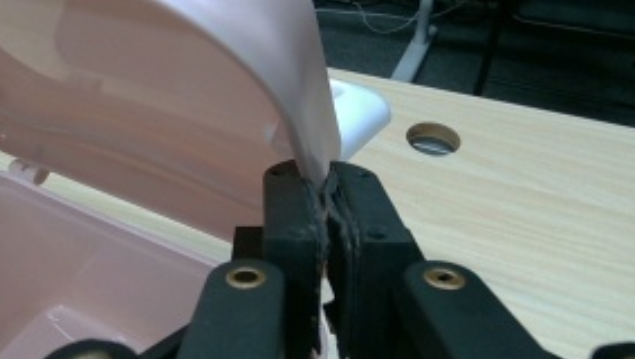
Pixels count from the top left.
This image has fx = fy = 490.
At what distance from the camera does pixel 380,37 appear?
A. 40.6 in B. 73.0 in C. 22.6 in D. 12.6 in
B
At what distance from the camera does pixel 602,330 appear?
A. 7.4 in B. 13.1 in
B
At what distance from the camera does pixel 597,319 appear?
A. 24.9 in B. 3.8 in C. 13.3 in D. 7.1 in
C
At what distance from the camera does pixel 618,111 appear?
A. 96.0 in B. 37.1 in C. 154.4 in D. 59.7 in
D
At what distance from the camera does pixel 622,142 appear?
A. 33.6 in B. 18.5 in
B
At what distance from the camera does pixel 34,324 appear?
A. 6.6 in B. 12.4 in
B
